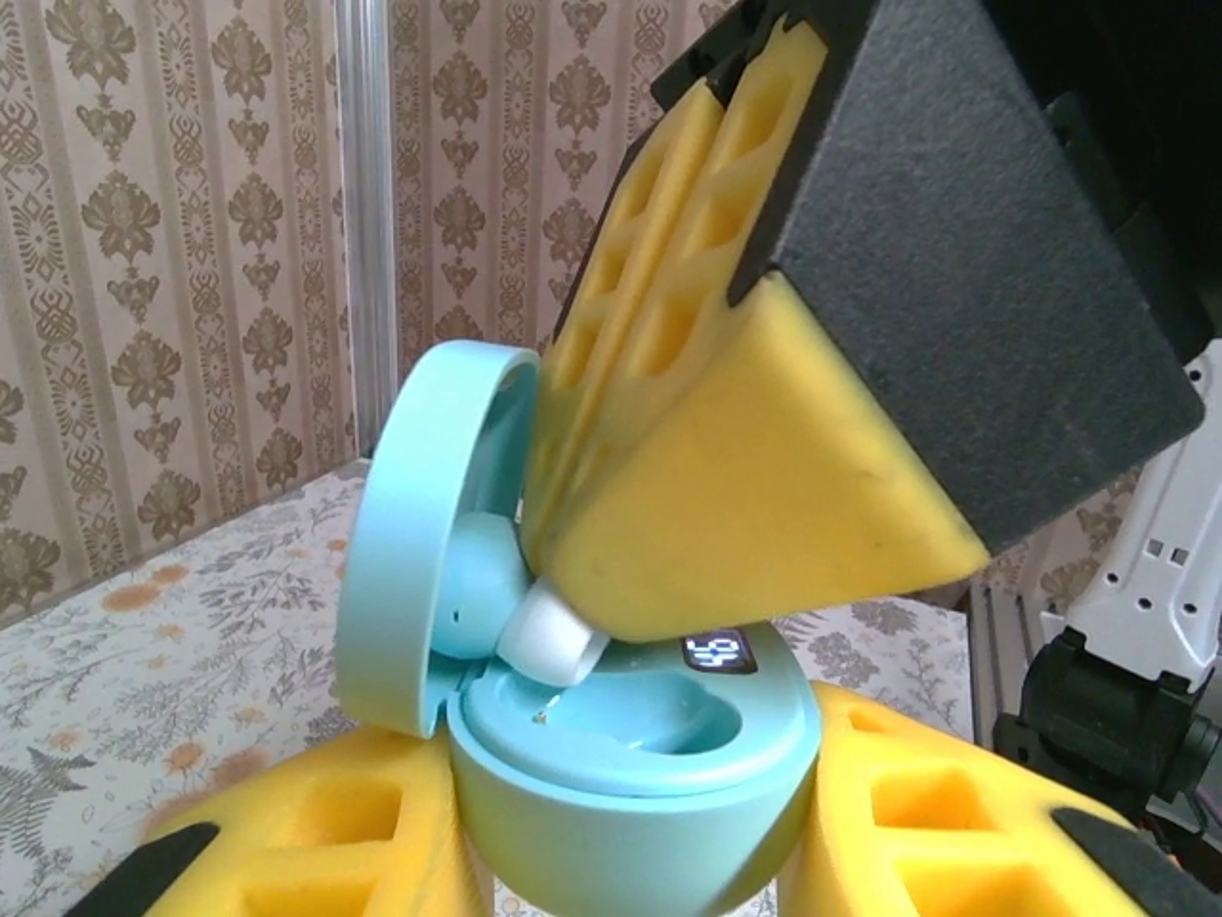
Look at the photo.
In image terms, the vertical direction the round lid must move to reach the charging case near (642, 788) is down.
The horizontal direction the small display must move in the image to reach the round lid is left.
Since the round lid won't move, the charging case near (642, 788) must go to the left in the image to meet it.
